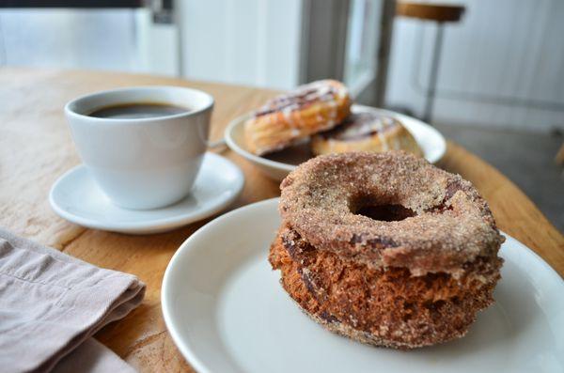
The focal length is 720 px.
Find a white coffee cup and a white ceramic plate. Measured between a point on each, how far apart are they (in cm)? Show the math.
White coffee cup: at (142, 145), depth ≈ 38.7 cm
White ceramic plate: at (304, 154), depth ≈ 50.3 cm
Gap across the image ≈ 9.0 cm
Depth gap = 50.3 − 38.7 = 11.6 cm
Total distance = √(gap across the image² + depth gap²) = √(9.0² + 11.6²) = 14.7 cm
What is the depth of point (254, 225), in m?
0.383
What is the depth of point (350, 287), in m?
0.314
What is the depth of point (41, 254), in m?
0.339
